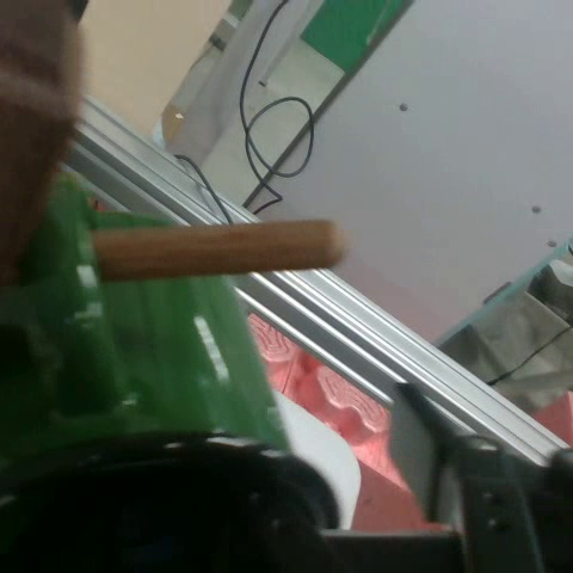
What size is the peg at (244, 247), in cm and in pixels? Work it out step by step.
Physical size: about 4.4 cm
Endpoints: (96, 256), (344, 242)
Apparent size = sqrt((344 - 96)^2 + (256 - 242)^2) = 248 px
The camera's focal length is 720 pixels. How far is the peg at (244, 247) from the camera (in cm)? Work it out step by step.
Distance = focal length * physical size / apparent size = 720 * 4.4 / 248 = 12.8 cm
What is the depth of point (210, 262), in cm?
12.7
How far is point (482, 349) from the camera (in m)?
1.692
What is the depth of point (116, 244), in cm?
12.7
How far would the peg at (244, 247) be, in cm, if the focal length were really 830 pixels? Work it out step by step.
Distance = focal length * physical size / apparent size = 830 * 4.4 / 248 = 14.7 cm
